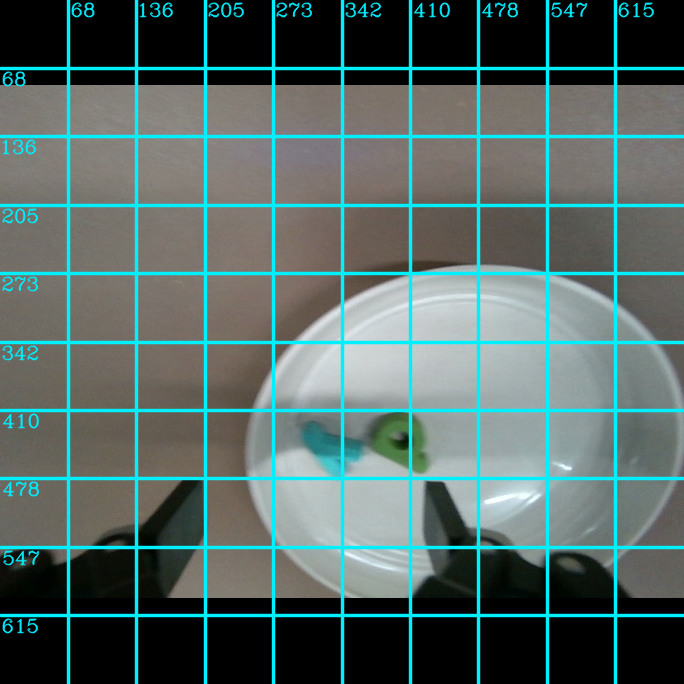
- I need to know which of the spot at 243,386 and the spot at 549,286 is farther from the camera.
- The spot at 243,386.
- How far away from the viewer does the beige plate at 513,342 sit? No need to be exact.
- Around 0.19 m.
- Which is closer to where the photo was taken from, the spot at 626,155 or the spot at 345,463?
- The spot at 626,155.
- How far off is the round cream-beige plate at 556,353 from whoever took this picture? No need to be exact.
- Around 0.19 m.
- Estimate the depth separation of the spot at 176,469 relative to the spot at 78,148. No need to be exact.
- Around 0.06 m.
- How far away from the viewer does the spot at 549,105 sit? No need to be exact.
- Around 0.16 m.
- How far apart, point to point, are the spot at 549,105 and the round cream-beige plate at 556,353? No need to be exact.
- Around 0.10 m.
